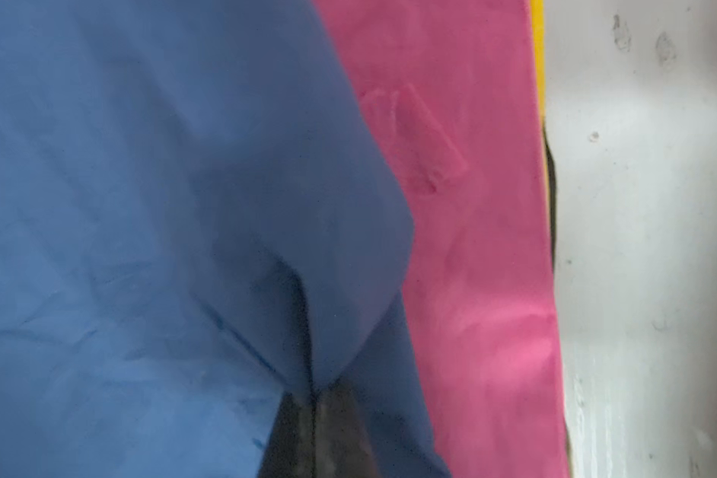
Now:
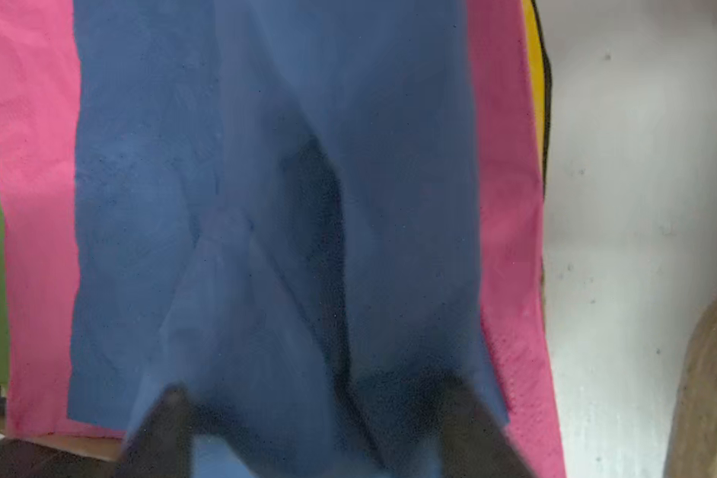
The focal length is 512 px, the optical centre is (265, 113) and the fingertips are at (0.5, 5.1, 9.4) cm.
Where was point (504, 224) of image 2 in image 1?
[514, 366]
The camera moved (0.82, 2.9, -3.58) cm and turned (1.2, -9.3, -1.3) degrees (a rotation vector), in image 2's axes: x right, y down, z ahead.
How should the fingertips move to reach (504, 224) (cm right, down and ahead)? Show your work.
In image 1: (514, 366)
Lens distortion: small
With the camera's turn undone = (514, 366) rotated by (-1.2, 9.3, 1.3) degrees = (623, 413)
Disparity in y = 413 - 224 = 189 px
Pixels from centre = 413 - 113 = 300 px
Depth = (focal length × move down - pixels from centre × move ahead) / disparity = (512 × 2.9 - 300 × (-3.58)) / 189 = (1484.8 - (-1074)) / 189 = 2558.8 / 189 = 13.5 cm
Right of the camera ≈ 6.3 cm
Down from the camera ≈ 2.7 cm
Offset = (right, down, depth) - fingertips = (6.3, 2.7, 13.5) - (0.5, 5.1, 9.4) = (5.8, -2.4, 4.1) cm
Between the fingers? no
